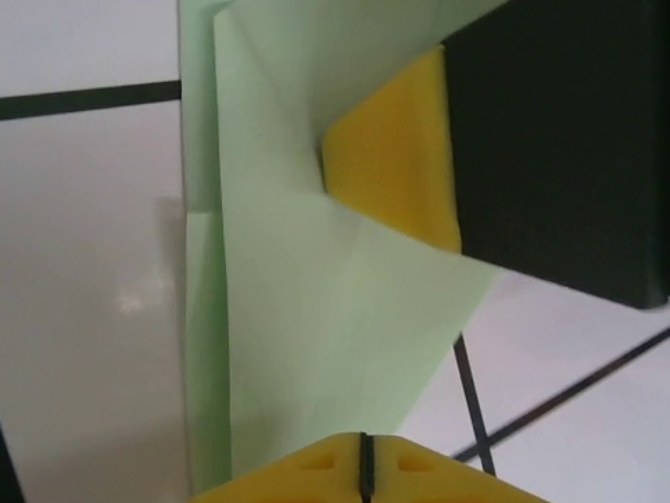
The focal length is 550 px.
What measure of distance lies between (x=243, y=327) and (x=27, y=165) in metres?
0.049

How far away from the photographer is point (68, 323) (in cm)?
9.9

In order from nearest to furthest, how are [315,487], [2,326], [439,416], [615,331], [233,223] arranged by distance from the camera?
[315,487]
[2,326]
[233,223]
[439,416]
[615,331]

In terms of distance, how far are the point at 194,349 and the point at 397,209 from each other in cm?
4.8

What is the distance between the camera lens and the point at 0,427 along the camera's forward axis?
93 millimetres

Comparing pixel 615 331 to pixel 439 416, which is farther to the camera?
pixel 615 331

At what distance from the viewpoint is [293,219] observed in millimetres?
120

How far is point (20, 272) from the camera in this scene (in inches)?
3.77

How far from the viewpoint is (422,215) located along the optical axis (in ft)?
0.315

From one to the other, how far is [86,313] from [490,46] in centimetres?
8.3

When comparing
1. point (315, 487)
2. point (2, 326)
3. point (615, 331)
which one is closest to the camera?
point (315, 487)

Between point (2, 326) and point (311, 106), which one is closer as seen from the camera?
point (2, 326)

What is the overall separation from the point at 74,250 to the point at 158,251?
1.5 centimetres

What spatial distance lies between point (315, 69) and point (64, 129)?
54 mm

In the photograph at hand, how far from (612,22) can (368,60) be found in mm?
64

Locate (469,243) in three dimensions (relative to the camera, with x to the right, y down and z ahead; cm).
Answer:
(2.3, -0.1, 9.2)

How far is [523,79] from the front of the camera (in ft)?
0.276

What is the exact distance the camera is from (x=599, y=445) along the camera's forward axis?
164 millimetres

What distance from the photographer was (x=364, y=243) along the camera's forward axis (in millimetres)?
128

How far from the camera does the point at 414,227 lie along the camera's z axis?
0.098 metres

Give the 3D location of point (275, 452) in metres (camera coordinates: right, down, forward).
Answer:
(-0.012, 0.042, 0.115)

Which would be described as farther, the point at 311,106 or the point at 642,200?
the point at 311,106

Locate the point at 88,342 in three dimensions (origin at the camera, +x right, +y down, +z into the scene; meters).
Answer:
(-0.044, 0.017, 0.100)
